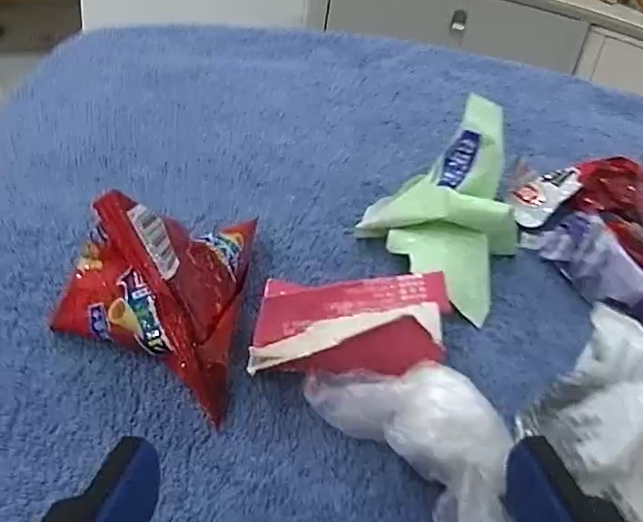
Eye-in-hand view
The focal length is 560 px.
Which is farther from the spot the photo was taken from, the spot at 459,263 or the torn pink packet at 343,315?
=> The spot at 459,263 is more distant.
Okay, the green wrapper at 443,215 versus the red snack bag at 153,288: which one's closer to the camera?
=> Looks like the red snack bag.
For this image, is the spot at 462,337 less than 0.09 m away from the camera?
=> No.
Ranking the spot at 616,287 and the spot at 154,129 by distance from the camera, which comes out farther?
=> The spot at 154,129, by depth.
Who's farther from the camera here, the spot at 567,484 or the spot at 185,72?
=> Probably the spot at 185,72.
